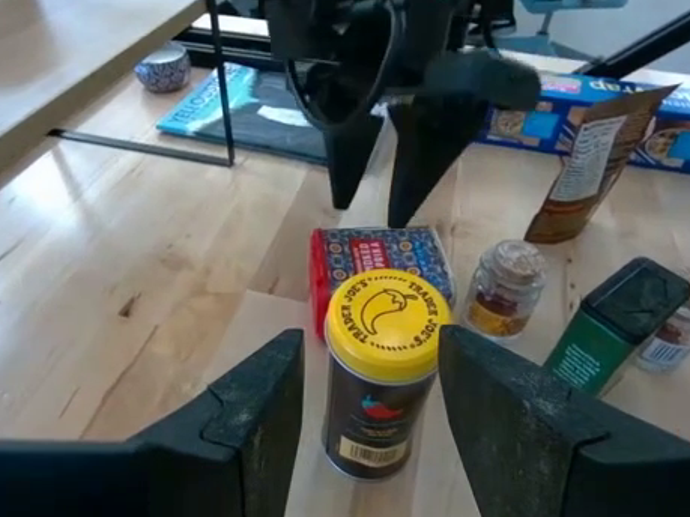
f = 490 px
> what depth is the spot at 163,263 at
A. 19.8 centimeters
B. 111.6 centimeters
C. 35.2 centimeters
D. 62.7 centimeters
C
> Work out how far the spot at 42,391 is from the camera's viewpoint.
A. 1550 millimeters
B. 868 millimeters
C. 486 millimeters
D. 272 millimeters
D
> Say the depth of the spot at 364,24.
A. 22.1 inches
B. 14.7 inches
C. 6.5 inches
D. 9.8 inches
D
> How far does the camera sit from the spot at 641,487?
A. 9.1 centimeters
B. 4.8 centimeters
B
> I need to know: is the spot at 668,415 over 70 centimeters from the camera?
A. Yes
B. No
B
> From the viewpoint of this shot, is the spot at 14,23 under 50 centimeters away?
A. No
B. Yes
B
